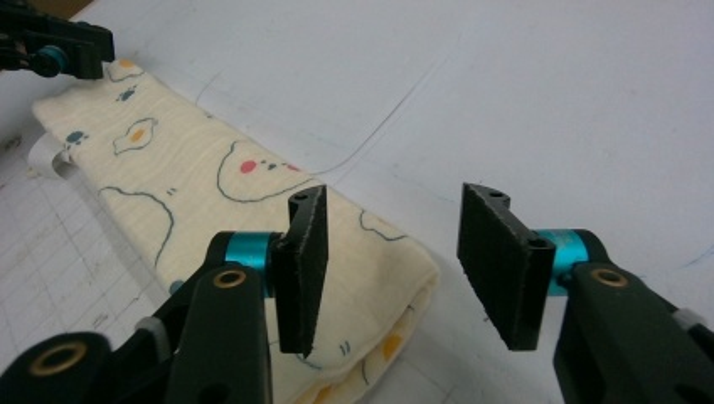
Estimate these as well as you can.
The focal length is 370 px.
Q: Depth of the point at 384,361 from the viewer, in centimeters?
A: 11.5 cm
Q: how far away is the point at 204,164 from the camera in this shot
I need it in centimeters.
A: 17.8 cm
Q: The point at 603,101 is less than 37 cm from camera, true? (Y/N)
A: Y
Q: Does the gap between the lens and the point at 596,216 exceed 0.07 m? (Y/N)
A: Y
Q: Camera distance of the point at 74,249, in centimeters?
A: 20.6 cm
